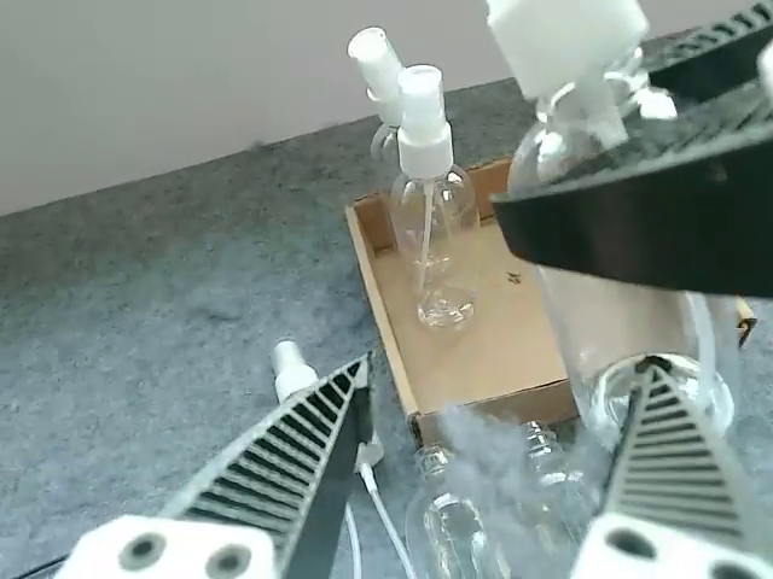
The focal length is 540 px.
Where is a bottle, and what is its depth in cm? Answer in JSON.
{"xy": [433, 205], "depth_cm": 24.1}
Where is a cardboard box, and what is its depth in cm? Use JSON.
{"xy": [500, 367], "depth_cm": 27.9}
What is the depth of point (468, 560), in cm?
21.8
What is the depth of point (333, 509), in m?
0.10
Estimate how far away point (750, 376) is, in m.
0.25
